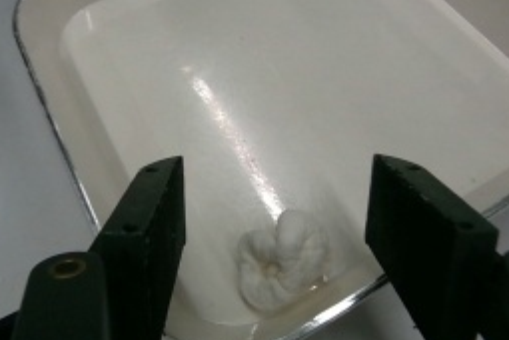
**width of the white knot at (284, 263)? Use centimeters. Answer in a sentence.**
To fit around the white knot at (284, 263), the fingers should spread 2.7 cm.

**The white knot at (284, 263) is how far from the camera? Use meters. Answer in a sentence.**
The camera sees the white knot at (284, 263) at a depth of 0.112 m.

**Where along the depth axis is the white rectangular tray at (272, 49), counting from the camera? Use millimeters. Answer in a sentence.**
From the viewpoint of this photo, the white rectangular tray at (272, 49) is 154 mm away.

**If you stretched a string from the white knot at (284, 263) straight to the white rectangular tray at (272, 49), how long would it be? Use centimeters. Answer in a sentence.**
The distance of the white knot at (284, 263) from the white rectangular tray at (272, 49) is about 7.8 cm.

